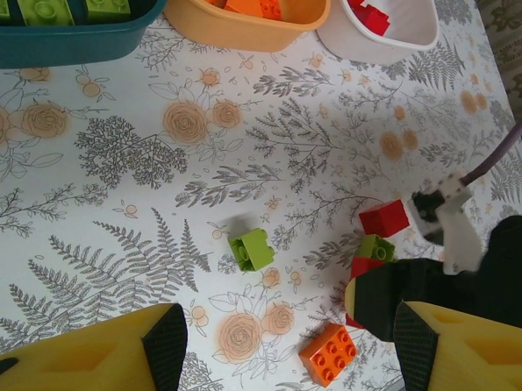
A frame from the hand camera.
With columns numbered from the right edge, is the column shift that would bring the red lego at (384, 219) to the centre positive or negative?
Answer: positive
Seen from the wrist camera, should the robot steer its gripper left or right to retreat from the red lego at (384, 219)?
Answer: left
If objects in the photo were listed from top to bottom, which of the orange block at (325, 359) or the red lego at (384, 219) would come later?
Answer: the orange block
